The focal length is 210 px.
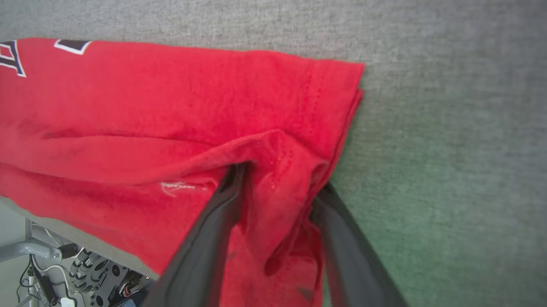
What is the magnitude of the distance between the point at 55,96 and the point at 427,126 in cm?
21.8

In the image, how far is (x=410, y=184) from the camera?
8.3 cm

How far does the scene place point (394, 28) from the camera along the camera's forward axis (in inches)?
3.05

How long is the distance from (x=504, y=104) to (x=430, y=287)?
0.257 feet

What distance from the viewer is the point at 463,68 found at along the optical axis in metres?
0.072

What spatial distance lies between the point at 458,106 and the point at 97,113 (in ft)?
0.603

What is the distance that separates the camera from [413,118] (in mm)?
80

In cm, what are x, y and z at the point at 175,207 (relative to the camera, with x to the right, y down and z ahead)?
(-5.3, 3.1, 11.4)

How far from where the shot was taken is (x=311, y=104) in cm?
8.5

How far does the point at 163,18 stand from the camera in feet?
0.357

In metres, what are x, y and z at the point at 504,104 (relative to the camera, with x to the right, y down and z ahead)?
(0.082, -0.017, 0.070)

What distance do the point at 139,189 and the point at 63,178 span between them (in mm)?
66

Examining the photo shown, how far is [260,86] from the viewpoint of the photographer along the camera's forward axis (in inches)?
3.60

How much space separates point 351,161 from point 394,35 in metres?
0.051

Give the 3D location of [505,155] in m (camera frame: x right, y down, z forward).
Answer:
(0.085, 0.001, 0.072)

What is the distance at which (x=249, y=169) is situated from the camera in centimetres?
9.6

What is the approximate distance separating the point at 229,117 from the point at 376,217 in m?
0.080

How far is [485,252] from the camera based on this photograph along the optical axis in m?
0.078

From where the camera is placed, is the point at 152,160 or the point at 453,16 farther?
the point at 152,160

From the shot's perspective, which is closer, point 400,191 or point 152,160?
point 400,191

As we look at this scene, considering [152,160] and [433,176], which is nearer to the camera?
[433,176]
